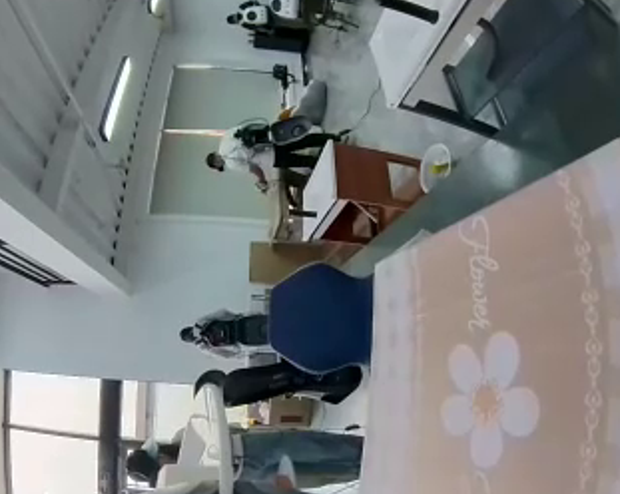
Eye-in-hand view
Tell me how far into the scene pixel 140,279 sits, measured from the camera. 3.59 m
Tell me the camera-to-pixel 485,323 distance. 0.40 m
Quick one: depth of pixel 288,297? 1.24 m
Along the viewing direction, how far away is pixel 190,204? 4.22 m
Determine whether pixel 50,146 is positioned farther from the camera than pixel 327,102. no
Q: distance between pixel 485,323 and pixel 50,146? 3.04 m
